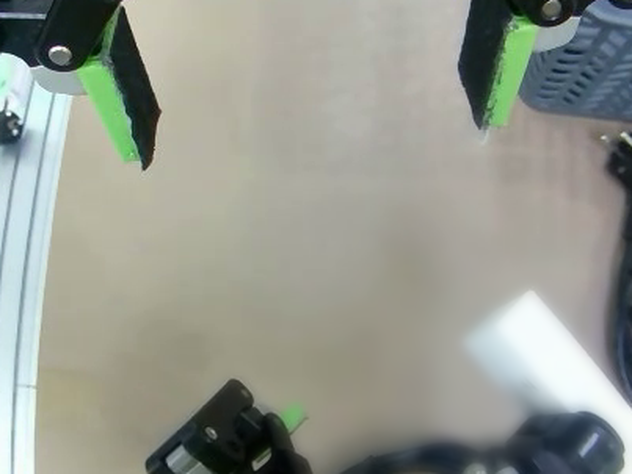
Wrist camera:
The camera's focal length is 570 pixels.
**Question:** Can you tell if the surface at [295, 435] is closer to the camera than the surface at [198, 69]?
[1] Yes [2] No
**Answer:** 1

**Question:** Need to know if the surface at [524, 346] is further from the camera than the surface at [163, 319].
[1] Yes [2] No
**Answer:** 2

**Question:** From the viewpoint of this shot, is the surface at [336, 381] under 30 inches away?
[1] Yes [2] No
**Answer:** 1

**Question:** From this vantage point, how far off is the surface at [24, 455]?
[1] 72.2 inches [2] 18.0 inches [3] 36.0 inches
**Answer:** 2

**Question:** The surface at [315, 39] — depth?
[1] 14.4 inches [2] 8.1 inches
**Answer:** 1

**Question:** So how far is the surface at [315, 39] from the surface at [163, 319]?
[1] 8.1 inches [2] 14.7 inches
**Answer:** 1

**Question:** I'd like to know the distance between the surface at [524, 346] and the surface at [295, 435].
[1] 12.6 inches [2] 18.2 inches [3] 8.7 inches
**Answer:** 3

